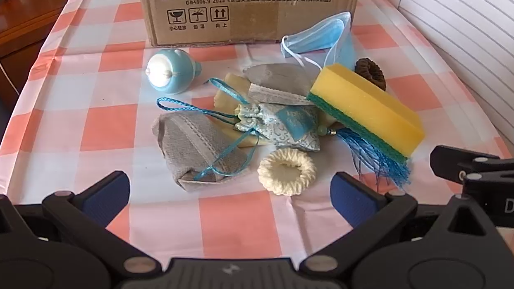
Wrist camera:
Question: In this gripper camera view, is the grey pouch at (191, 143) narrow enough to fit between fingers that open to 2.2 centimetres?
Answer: No

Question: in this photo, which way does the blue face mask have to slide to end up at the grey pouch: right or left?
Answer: Left

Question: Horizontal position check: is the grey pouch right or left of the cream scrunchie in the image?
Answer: Left

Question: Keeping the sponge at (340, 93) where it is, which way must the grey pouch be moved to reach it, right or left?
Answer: Right

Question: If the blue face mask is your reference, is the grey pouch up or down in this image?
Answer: Down

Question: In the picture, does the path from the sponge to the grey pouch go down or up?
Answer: Down

